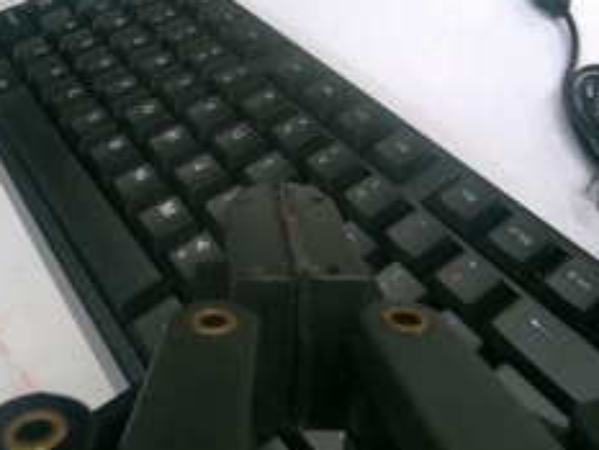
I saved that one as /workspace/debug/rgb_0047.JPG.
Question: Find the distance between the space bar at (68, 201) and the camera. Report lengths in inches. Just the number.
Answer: 7.0

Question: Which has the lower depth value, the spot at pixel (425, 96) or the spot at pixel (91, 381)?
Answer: spot at pixel (91, 381)

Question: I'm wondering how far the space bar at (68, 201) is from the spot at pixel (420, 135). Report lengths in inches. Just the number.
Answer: 4.9

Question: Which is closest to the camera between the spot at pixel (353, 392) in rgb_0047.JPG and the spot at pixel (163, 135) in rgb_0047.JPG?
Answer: spot at pixel (353, 392) in rgb_0047.JPG

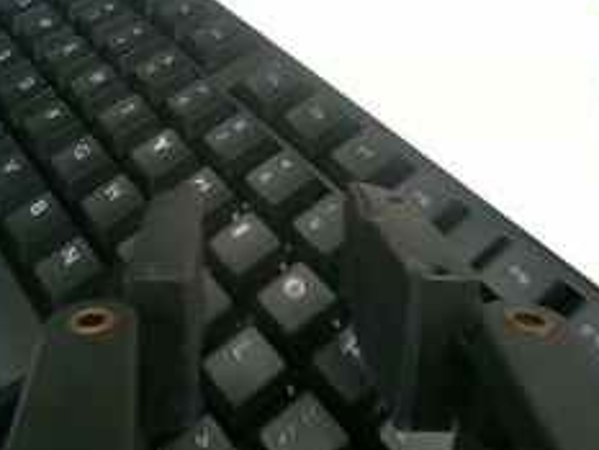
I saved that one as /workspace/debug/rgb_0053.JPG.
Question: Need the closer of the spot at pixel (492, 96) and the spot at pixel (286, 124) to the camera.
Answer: spot at pixel (286, 124)

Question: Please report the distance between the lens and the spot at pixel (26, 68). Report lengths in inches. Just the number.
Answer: 6.7

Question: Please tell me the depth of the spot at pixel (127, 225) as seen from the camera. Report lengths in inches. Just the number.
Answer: 5.6

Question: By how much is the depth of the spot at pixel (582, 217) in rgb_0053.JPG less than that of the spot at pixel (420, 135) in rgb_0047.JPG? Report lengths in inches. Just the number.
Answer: 1.2

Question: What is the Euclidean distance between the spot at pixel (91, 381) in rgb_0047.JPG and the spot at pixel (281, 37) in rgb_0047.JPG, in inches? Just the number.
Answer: 6.2

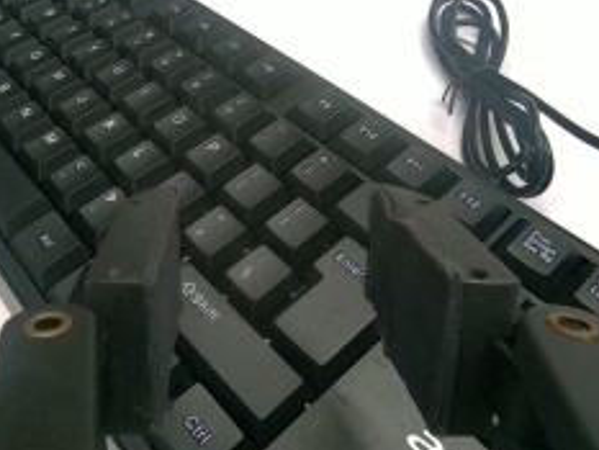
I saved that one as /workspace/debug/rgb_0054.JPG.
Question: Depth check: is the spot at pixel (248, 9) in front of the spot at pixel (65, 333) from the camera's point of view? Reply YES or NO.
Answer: NO

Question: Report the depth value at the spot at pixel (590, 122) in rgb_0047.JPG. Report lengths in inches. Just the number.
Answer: 9.0

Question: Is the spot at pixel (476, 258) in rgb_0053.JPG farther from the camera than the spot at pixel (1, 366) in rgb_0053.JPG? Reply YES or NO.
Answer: YES

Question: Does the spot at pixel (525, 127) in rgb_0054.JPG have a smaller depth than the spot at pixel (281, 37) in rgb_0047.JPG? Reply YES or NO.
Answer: YES

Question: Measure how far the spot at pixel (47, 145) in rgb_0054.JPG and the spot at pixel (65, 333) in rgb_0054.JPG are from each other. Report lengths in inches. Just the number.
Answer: 5.2

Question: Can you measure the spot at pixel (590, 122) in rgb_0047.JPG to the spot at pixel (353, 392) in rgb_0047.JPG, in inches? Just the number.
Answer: 7.5

